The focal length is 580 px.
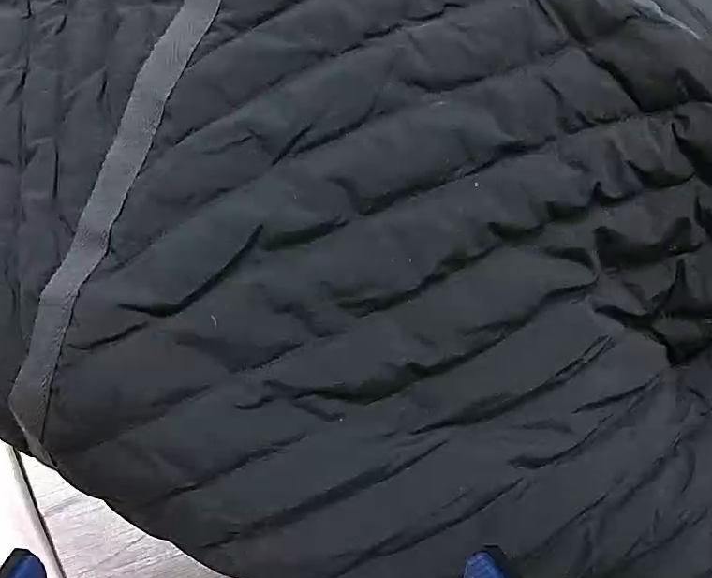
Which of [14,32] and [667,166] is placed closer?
[667,166]

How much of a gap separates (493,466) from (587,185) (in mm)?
84

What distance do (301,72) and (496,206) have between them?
65 millimetres

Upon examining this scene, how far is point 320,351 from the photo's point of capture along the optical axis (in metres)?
0.15

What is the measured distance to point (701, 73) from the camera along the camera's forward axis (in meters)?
0.14

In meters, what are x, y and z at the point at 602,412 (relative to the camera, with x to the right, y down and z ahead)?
(0.078, 0.035, 0.165)

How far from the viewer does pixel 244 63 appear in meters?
0.16

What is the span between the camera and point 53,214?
0.17 metres

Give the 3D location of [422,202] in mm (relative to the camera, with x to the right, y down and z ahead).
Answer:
(18, -23, 152)

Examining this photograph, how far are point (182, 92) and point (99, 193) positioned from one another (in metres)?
0.04

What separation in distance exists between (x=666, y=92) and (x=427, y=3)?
0.07 metres

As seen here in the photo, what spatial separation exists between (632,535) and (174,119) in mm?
187

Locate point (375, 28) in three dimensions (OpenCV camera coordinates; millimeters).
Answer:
(8, -75, 154)

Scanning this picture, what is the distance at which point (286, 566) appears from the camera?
0.517 feet

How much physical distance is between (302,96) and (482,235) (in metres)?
0.06

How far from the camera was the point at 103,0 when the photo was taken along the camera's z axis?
0.638 feet

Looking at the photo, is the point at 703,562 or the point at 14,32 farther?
the point at 14,32

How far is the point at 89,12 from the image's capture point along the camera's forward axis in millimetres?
195

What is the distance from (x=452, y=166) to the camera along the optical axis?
15.1 cm

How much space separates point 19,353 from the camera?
0.544 feet
